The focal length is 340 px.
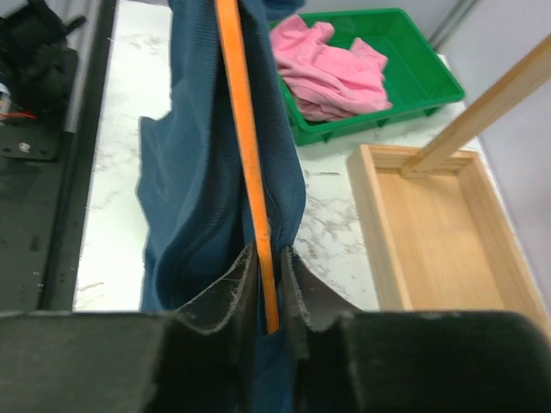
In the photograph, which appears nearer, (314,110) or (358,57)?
(314,110)

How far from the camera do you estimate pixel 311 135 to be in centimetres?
52.2

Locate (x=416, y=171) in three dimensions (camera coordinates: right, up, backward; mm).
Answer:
(240, 60, -565)

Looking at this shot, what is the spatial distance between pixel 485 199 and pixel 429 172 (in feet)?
0.328

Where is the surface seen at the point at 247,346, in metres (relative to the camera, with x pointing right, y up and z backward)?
(-0.007, -0.037, -0.090)

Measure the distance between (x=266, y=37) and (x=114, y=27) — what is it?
0.584 meters

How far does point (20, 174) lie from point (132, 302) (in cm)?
22.0

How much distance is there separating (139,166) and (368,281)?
14.50 inches

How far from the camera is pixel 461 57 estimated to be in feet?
2.451

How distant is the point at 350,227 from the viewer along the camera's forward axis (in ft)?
1.701

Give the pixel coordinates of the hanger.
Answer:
(242, 112)

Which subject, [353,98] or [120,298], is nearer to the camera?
[120,298]

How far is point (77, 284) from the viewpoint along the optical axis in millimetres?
391

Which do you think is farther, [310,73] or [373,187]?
[310,73]

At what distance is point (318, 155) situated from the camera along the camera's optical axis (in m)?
0.562

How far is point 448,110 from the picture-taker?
2.299 feet

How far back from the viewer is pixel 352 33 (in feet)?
2.309

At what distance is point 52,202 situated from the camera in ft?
1.378
